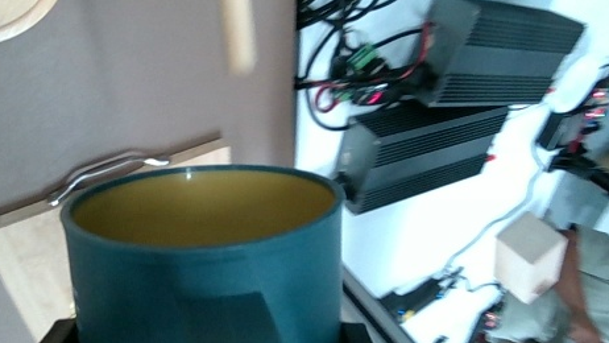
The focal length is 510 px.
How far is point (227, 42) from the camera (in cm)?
46.4
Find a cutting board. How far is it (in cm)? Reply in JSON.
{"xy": [29, 264], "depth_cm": 47.2}
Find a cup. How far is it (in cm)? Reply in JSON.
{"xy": [206, 304], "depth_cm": 10.3}
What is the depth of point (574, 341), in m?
1.51
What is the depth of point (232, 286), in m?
0.10
